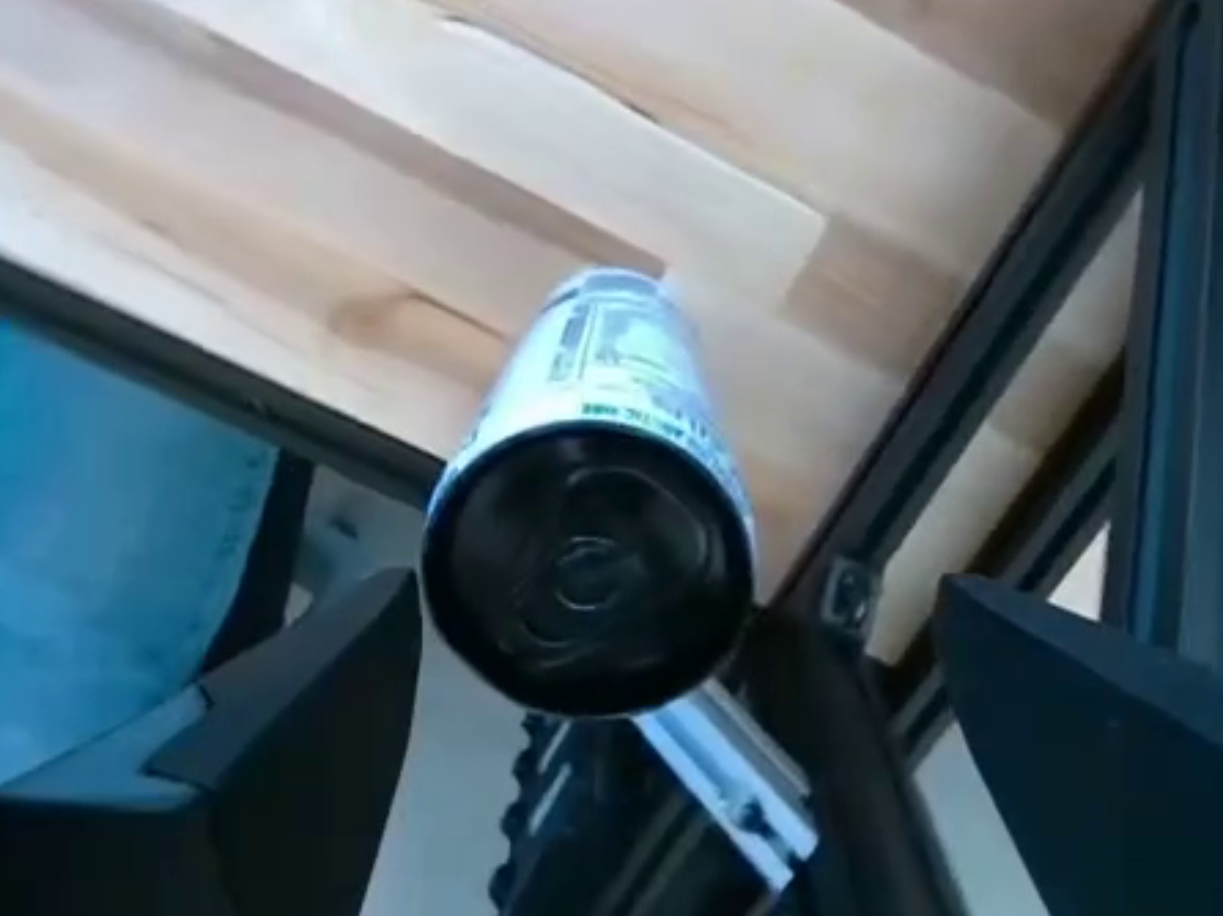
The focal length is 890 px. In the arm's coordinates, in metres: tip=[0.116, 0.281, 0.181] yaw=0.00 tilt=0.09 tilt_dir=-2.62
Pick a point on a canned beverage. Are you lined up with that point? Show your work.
Canned beverage: pixel (588, 544)
Spot straight below the gripper: (698, 489)
Error right in the image: about -0.017 m
Error up in the image: about -0.010 m
Image right, in the arm's axes = (cos(yaw), sin(yaw)) = (cos(0.00), sin(0.00)) = (1.000, 0.000)
Image up, in the arm's axes = (-sin(yaw), cos(yaw)) = (0.000, 1.000)
Move = error right * image right + error up * image up = -0.017 * (1.000, 0.000) + (-0.010) * (0.000, 1.000) = (-0.017, -0.010) m
Target = tip + move = (0.116, 0.281) + (-0.017, -0.010) = (0.099, 0.271) m
Distance to move = sqrt((-0.017)^2 + (-0.010)^2) = 0.01972 m
Lined up (within 0.02 m)? 0.01972 < 0.02, so yes
